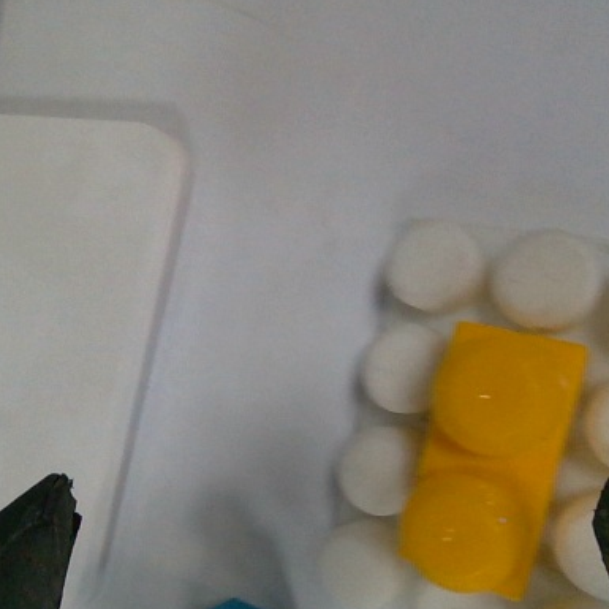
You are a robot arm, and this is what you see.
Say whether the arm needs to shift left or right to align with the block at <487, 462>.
My answer: right.
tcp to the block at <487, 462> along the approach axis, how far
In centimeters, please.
About 4.8 centimeters.
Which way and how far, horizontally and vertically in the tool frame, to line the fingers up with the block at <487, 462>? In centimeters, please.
It's 4.6 centimeters to the right and 3.0 centimeters down.
